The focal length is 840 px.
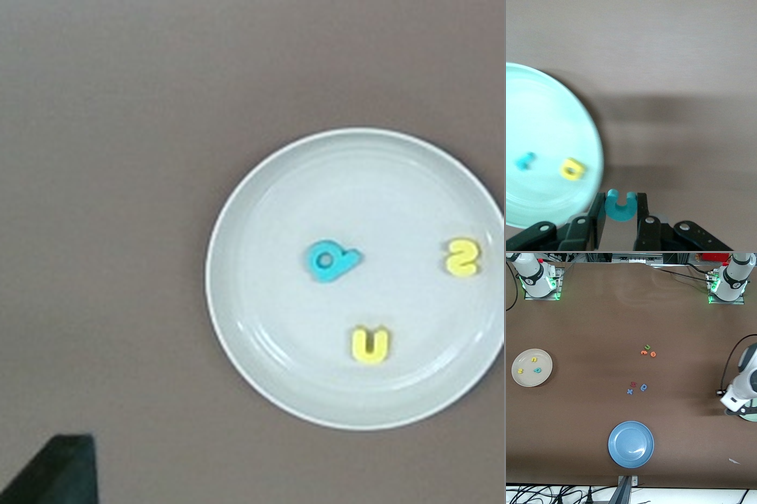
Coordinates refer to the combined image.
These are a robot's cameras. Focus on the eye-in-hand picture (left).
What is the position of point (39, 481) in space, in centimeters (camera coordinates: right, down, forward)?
(-3.2, 3.5, 14.3)

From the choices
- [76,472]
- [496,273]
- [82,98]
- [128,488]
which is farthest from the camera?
[128,488]

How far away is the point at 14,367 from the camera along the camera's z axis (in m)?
0.62

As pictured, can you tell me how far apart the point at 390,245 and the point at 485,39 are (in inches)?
5.73

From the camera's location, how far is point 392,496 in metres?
0.59

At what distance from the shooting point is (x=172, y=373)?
60.1 centimetres

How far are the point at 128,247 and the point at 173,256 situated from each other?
31 mm

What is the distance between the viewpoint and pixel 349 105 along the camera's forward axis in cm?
53.0

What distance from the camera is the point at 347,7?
0.52 metres

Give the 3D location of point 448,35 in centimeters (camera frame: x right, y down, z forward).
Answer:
(12.3, -13.6, 50.6)

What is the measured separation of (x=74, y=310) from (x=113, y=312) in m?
0.03

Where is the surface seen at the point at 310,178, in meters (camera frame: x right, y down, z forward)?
(0.038, -0.048, 0.539)

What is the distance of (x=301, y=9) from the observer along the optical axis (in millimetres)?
522

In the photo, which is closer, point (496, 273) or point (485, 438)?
point (496, 273)

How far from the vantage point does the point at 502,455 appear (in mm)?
566

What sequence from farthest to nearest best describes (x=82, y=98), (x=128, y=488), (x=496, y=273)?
1. (x=128, y=488)
2. (x=82, y=98)
3. (x=496, y=273)

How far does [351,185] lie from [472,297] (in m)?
0.11

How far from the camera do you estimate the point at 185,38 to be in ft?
1.78

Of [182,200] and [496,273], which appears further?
[182,200]

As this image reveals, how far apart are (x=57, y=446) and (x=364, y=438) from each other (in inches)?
17.74

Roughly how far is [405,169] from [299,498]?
0.24 m

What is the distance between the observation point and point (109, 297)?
59.6cm

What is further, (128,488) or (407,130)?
(128,488)
